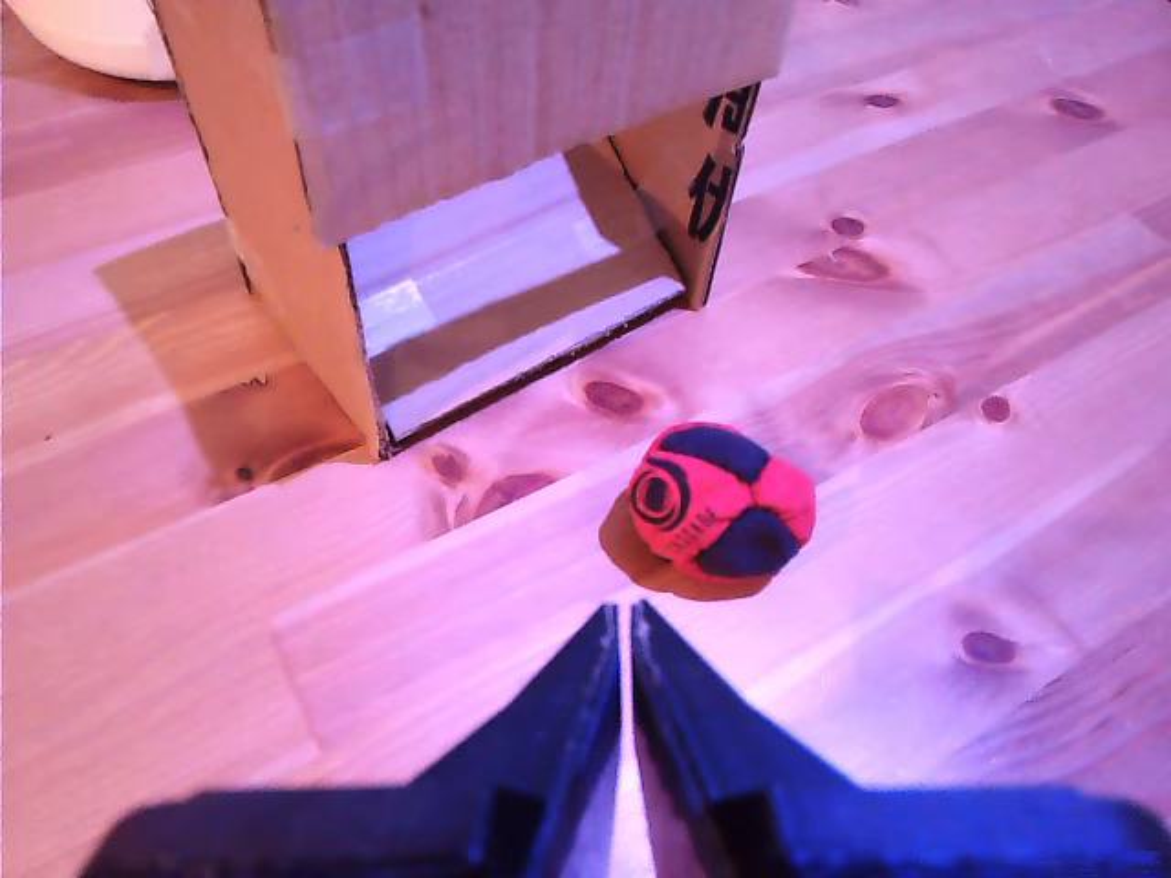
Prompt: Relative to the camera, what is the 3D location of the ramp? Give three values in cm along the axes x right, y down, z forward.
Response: (-3.6, -5.7, 31.0)

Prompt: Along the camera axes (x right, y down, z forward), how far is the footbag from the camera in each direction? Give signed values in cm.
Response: (3.8, 1.6, 24.2)

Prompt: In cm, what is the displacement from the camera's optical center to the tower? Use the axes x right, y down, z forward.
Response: (-3.2, -8.0, 19.7)

